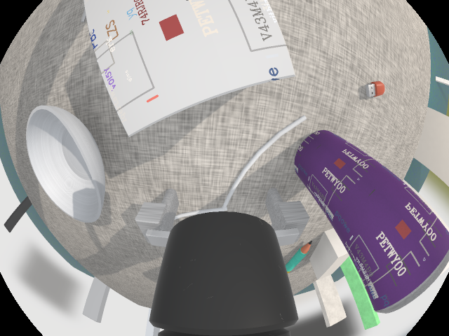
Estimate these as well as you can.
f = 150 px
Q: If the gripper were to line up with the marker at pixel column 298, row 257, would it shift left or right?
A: Right.
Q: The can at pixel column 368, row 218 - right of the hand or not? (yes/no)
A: Yes.
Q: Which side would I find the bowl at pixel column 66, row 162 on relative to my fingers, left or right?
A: Left.
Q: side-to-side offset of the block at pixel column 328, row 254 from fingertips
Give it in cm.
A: 16.5 centimetres right.
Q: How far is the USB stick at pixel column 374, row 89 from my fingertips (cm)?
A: 19.1 centimetres.
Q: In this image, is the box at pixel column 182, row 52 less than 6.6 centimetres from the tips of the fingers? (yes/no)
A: No.
